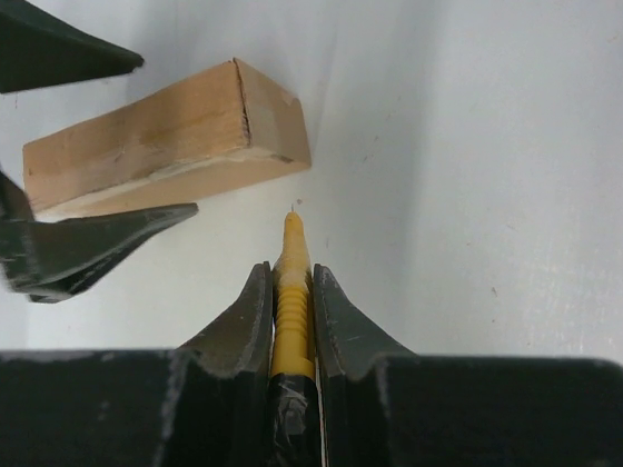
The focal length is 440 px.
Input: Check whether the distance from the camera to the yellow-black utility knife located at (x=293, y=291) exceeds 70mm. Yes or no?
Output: Yes
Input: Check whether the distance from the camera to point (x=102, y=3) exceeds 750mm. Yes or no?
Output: No
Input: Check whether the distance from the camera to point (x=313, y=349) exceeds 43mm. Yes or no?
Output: Yes
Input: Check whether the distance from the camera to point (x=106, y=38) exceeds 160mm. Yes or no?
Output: Yes
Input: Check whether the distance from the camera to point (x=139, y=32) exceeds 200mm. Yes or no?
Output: Yes
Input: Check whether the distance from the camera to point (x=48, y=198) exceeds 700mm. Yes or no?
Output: No
